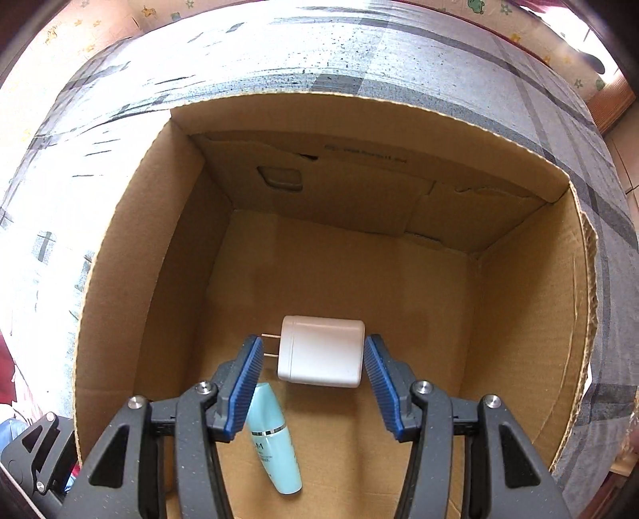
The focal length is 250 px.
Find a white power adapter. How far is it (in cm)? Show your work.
Pixel: (320, 350)
Endpoints: (318, 385), (323, 317)
Size in the image = √((323 − 318)² + (385 − 317)²) = 68 px
Real size ≈ 4.1 cm
Distance = focal length × real size / size in the image = 250 × 4.1 / 68 = 15.1 cm
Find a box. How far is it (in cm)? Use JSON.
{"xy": [407, 220], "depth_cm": 15.3}
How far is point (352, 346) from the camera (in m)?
0.14
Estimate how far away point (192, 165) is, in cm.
12.1
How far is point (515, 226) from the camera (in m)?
0.11
